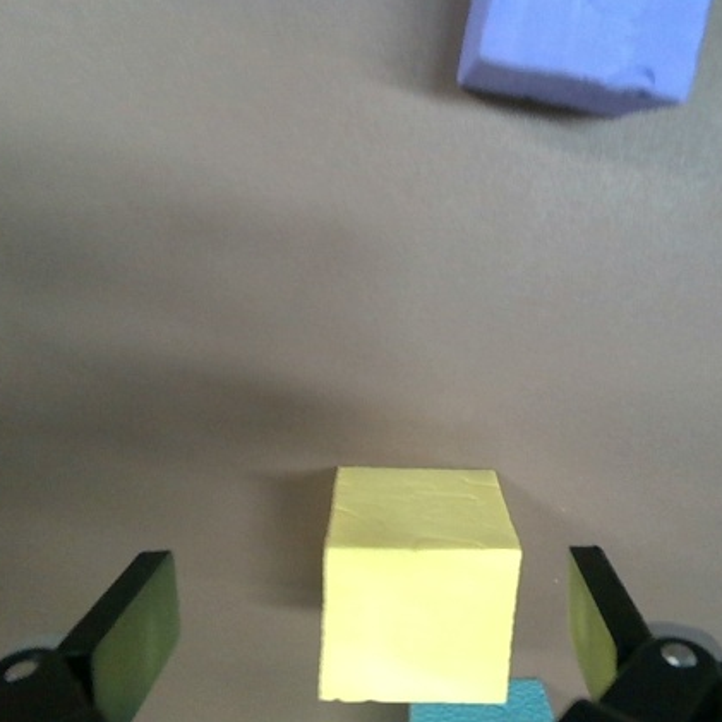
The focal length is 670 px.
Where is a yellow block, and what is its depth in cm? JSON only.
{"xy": [422, 544], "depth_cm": 21.5}
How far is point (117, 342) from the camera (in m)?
0.25
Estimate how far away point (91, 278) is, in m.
0.24
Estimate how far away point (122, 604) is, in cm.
12.3
